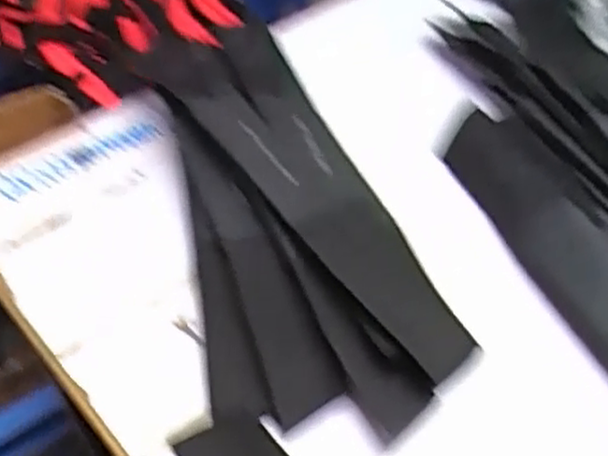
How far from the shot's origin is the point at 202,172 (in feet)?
1.34

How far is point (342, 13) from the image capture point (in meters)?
0.59

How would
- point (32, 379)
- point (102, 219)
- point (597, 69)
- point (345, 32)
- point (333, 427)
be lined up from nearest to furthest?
point (333, 427) → point (102, 219) → point (597, 69) → point (345, 32) → point (32, 379)

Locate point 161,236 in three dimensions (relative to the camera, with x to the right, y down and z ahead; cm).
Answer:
(-8.0, 0.5, 41.1)

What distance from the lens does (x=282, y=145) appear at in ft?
1.42

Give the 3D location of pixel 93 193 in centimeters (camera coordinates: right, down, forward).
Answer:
(-12.5, -2.0, 43.5)

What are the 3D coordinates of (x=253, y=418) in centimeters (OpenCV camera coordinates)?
(-2.3, 8.7, 33.4)

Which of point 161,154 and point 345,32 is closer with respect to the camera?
point 161,154

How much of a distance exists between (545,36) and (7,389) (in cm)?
57.6

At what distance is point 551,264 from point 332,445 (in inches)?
6.12

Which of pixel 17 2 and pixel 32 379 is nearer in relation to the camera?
pixel 32 379

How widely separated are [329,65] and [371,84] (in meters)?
0.04

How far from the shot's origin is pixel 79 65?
95.5 centimetres

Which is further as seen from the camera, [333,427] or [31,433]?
[31,433]

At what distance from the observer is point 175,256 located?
40.1 cm

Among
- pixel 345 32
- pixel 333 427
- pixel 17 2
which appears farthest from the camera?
pixel 17 2

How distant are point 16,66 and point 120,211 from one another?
2.175 ft

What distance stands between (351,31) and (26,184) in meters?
0.29

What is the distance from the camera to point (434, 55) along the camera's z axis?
1.868ft

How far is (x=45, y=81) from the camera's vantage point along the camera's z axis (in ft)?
3.21

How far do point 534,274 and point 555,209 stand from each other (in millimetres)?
38

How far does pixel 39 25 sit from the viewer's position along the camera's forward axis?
38.92 inches

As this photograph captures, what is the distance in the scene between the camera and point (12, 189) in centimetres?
44.3
